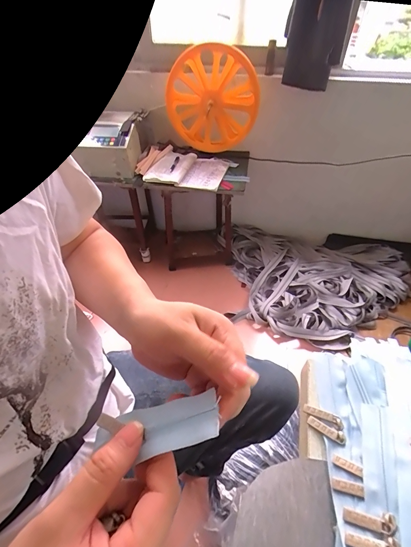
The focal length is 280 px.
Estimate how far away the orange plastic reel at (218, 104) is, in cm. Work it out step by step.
Opposite edges: (212, 42), (212, 153)
Physical span ≈ 43.1 cm
Span in the image = 153 - 42 = 111 px
Depth = focal length * physical span / span in the image = 280 * 43.1 / 111 = 108.7 cm
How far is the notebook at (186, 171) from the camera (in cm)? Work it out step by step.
Opposite edges: (142, 179), (230, 163)
Physical span ≈ 37.0 cm
Span in the image = sqrt((230 - 142)^2 + (179 - 163)^2) = 89 px
Depth = focal length * physical span / span in the image = 280 * 37.0 / 89 = 116.4 cm
